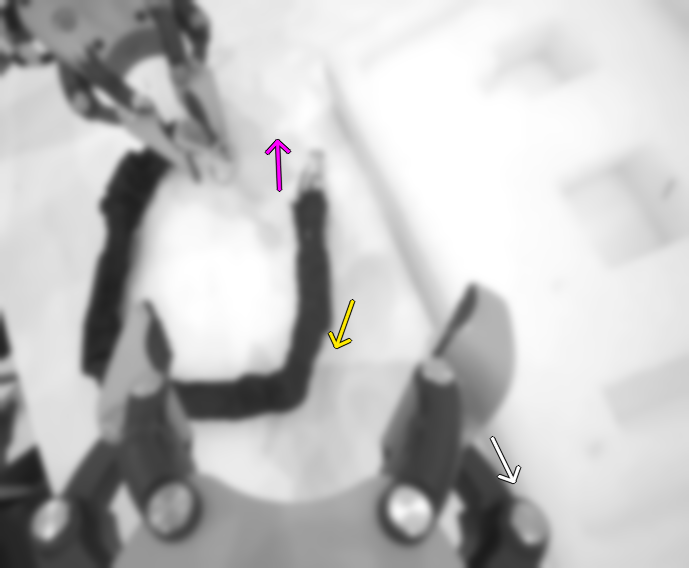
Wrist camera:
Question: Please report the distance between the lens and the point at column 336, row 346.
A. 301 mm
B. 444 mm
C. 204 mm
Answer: C.

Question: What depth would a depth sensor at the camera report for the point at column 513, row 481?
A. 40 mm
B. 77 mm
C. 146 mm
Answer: C.

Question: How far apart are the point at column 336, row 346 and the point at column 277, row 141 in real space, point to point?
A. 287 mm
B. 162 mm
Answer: B.

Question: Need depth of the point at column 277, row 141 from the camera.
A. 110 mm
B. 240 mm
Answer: B.

